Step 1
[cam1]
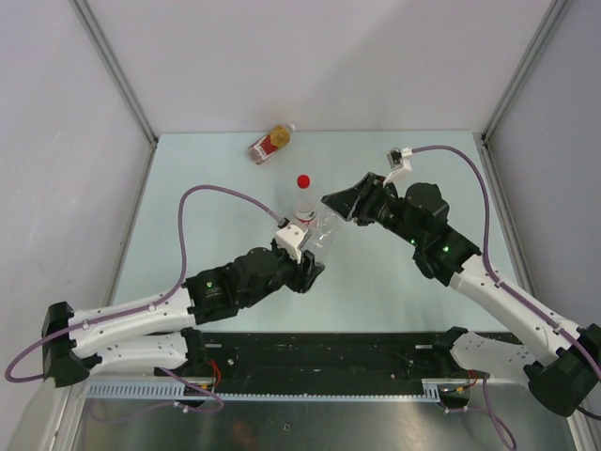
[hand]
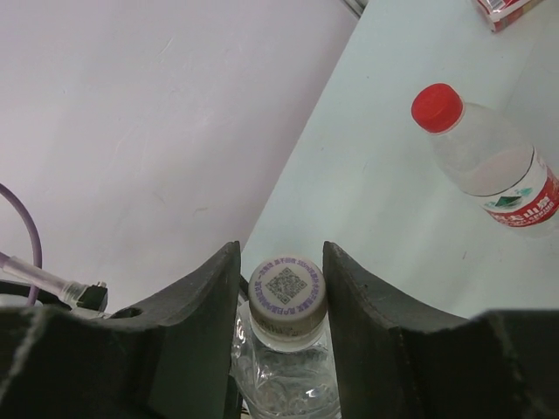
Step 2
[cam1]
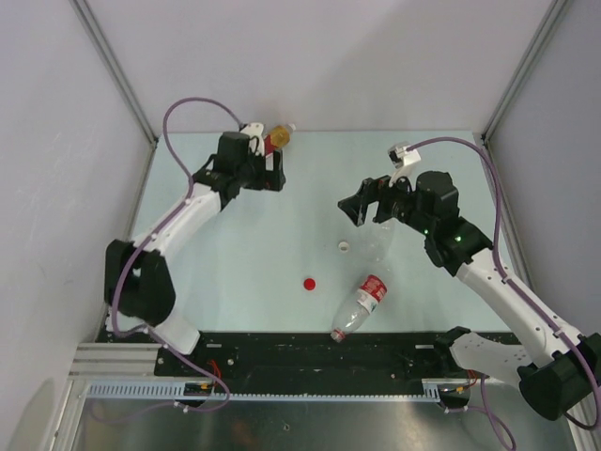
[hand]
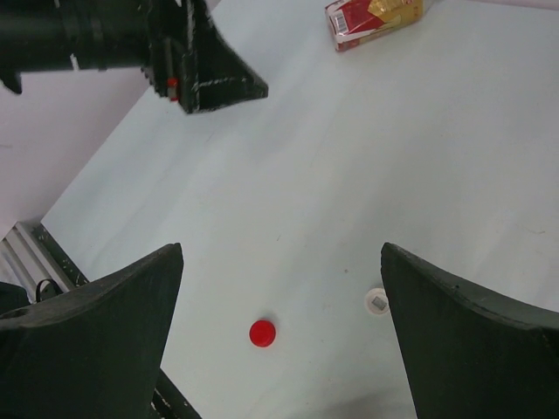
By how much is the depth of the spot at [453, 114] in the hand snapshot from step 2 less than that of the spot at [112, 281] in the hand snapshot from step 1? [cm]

29.5 centimeters

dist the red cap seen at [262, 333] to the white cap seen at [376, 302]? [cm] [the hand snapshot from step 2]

14.4 centimeters

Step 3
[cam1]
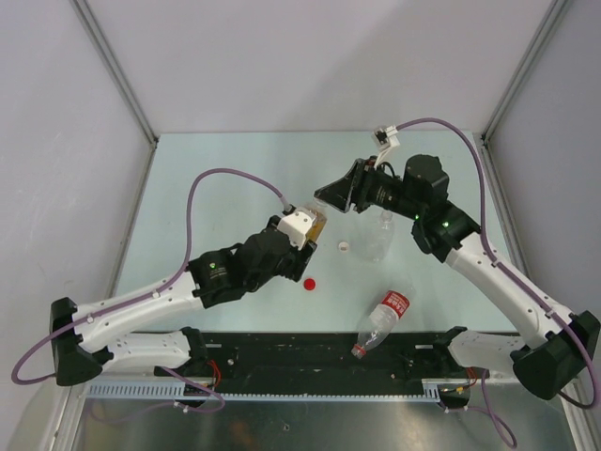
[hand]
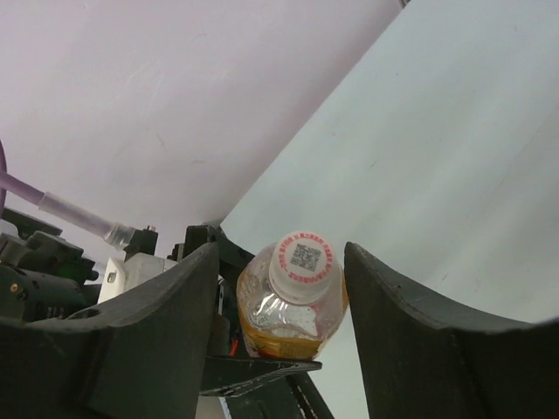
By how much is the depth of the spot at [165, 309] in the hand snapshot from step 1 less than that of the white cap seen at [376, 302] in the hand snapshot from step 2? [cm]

31.6 centimeters

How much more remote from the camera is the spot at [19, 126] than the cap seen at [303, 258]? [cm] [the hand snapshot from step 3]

42.7 centimeters

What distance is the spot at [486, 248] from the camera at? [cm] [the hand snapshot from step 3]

42.7 centimeters

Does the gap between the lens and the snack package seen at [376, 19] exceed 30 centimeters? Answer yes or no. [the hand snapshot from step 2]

Yes

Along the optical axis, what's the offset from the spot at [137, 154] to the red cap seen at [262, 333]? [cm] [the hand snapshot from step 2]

-23.4 centimeters

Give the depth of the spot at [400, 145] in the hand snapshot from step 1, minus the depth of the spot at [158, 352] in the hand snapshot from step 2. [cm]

43.5 centimeters

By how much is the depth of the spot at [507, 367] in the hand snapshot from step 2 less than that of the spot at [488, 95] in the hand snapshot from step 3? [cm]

45.9 centimeters

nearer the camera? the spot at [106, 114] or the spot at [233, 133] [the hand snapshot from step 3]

The spot at [106, 114]

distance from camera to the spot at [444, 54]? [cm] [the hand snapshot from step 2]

49.4 centimeters

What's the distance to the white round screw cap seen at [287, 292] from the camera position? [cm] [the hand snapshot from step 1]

12.4 centimeters

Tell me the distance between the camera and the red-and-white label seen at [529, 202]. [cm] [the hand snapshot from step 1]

29.5 centimeters

